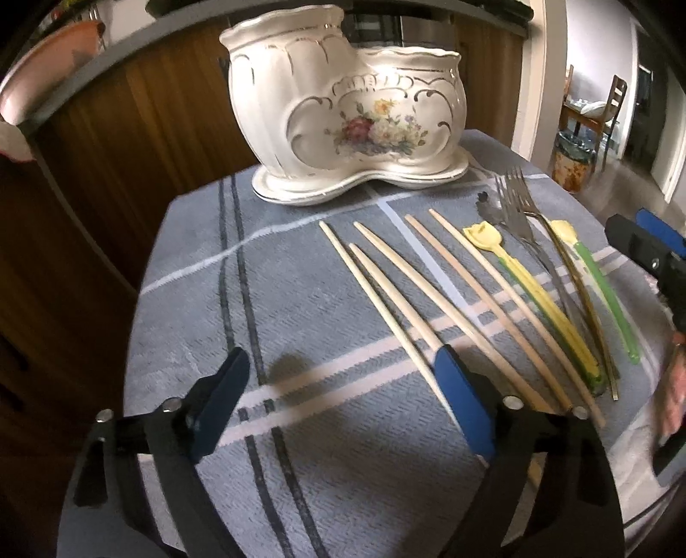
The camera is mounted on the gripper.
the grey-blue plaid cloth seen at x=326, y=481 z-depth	3 inches
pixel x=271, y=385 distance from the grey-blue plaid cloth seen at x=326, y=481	2 inches
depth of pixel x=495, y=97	26 inches
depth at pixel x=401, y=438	4 inches
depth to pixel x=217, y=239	8 inches
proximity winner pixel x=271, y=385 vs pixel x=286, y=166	Pixel x=271, y=385
